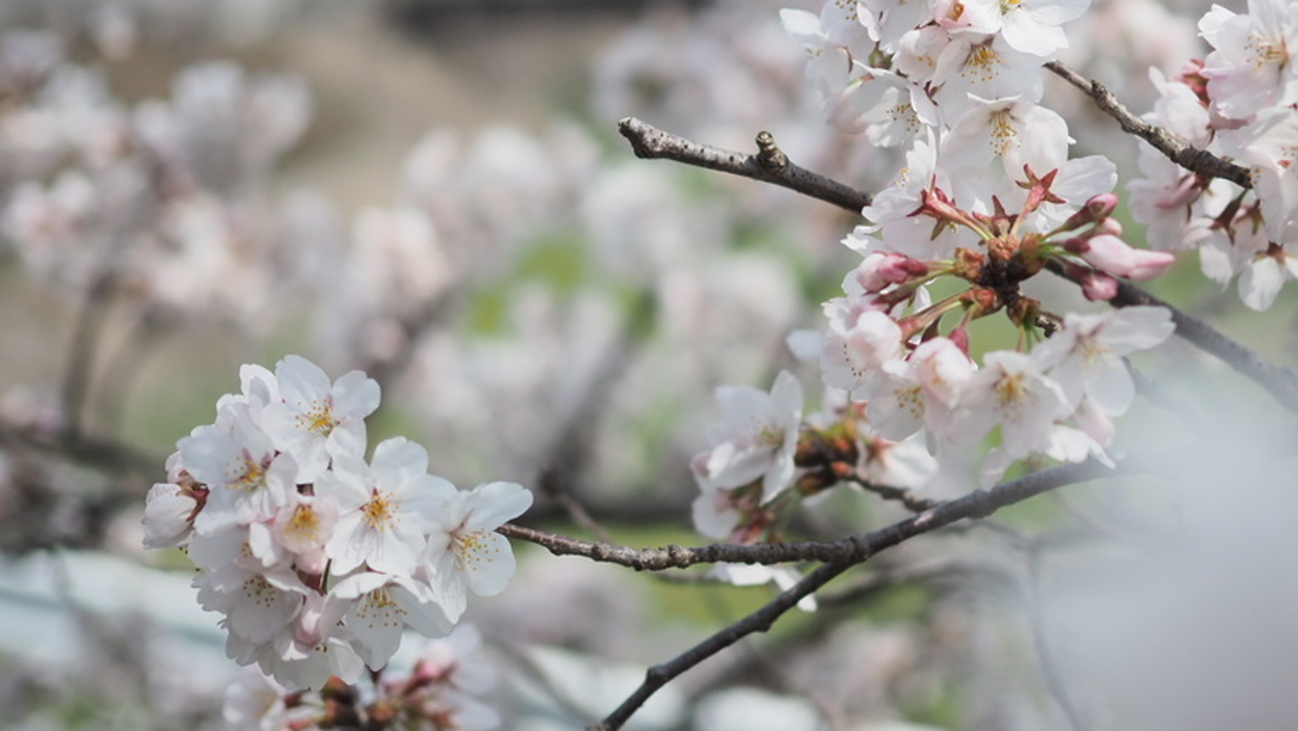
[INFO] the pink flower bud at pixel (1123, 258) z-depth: 42cm
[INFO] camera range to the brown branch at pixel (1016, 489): 40cm
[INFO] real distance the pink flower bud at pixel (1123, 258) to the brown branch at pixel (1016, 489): 7cm
